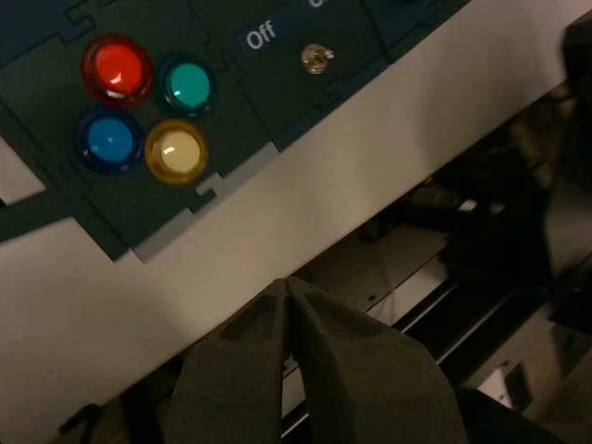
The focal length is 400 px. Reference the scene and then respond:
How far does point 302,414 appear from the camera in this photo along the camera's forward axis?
0.352 metres

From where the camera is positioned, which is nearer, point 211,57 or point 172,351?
point 211,57

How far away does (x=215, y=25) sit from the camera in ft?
0.650

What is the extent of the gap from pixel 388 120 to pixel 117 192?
0.869ft

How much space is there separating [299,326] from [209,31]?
155 millimetres

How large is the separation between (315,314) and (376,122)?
29.6 centimetres

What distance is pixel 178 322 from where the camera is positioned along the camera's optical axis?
12.04 inches

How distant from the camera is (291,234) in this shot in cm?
34.4

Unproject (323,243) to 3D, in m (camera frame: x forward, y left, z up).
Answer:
(0.362, -0.024, -0.019)

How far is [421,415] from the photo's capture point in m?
0.071

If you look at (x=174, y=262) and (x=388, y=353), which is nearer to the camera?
(x=388, y=353)

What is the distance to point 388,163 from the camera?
382 mm

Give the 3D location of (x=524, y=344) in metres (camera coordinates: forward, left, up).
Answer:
(0.365, -0.199, -0.107)

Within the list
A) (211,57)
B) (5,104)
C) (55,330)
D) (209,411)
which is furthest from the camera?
(55,330)

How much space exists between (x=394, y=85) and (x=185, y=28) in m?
0.232

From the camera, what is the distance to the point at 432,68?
0.389 meters

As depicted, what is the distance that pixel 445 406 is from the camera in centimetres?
7.2
